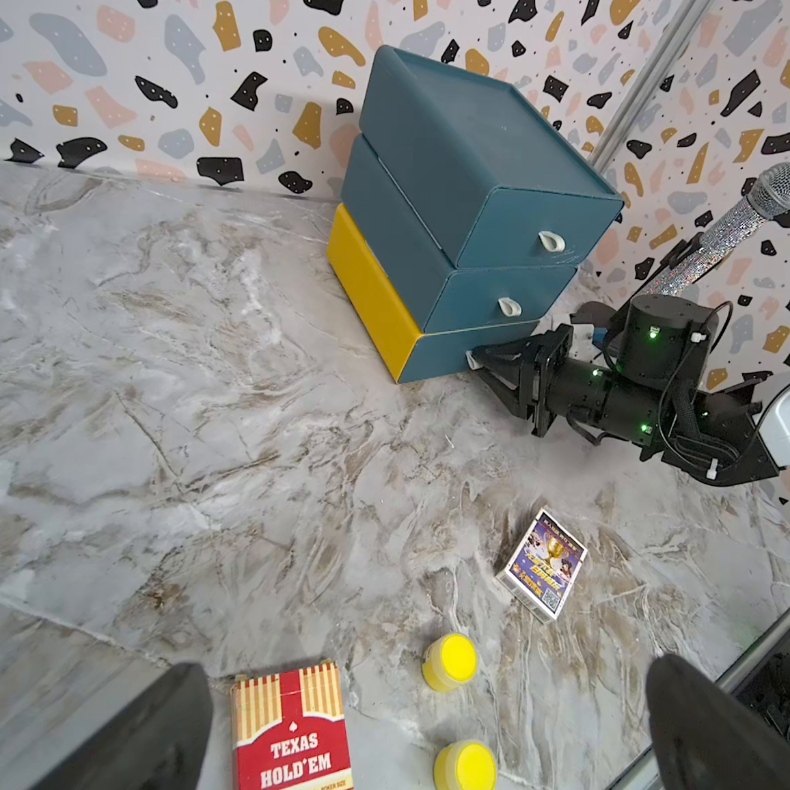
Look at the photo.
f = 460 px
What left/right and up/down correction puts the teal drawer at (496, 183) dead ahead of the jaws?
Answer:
Slide 5.1 centimetres right and 8.1 centimetres up.
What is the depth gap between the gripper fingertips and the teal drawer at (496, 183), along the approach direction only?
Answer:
31.3 centimetres along the approach axis.
